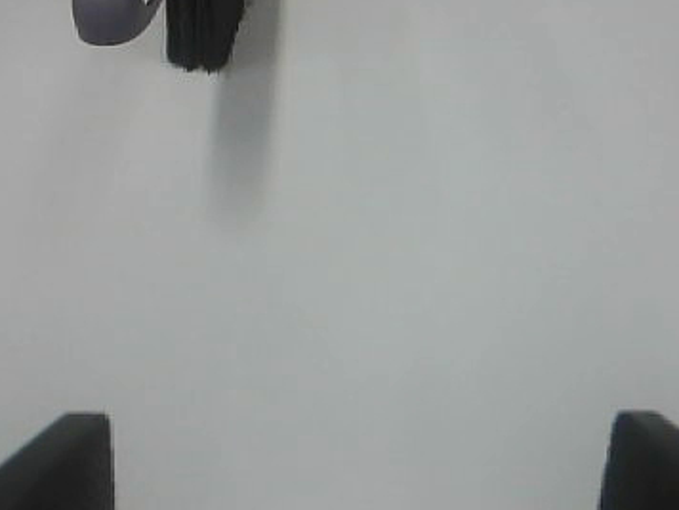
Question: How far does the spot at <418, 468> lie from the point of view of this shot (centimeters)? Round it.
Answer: 38 centimeters or so.

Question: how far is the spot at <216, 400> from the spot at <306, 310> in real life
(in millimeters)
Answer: Best guess: 58 millimeters.

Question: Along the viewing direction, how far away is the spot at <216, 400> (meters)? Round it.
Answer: It's about 0.39 meters away.

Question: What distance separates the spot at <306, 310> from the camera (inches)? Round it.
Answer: About 17 inches from the camera.

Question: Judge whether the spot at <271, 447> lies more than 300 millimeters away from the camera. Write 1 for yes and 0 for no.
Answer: 1

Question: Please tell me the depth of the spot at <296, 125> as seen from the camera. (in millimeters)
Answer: Estimated at 501 millimeters.

